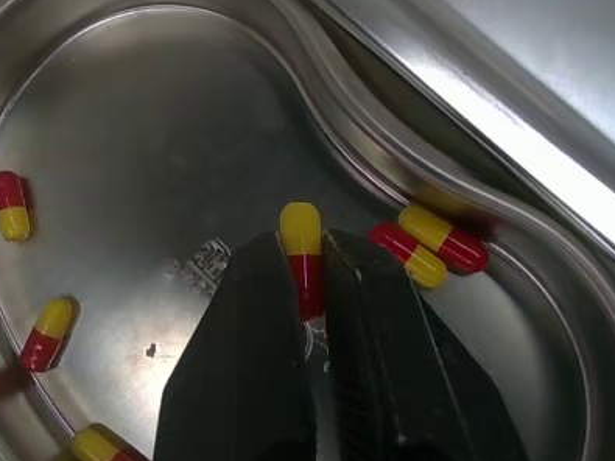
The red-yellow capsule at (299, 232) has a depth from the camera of 106mm.
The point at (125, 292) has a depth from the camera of 154mm.
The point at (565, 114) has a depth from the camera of 154mm.
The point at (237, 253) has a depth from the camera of 88mm.
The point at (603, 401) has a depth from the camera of 132mm.
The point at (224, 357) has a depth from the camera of 68mm.
